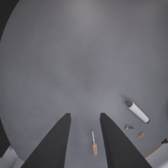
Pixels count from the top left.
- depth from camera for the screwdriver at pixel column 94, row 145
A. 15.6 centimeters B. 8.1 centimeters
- A
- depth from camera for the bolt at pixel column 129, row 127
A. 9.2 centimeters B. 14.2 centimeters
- B
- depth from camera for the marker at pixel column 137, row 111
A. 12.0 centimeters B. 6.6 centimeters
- A
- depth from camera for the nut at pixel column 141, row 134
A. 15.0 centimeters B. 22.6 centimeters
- A
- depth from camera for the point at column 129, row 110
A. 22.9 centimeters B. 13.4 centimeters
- B
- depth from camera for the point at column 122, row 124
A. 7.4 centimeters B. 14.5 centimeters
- B
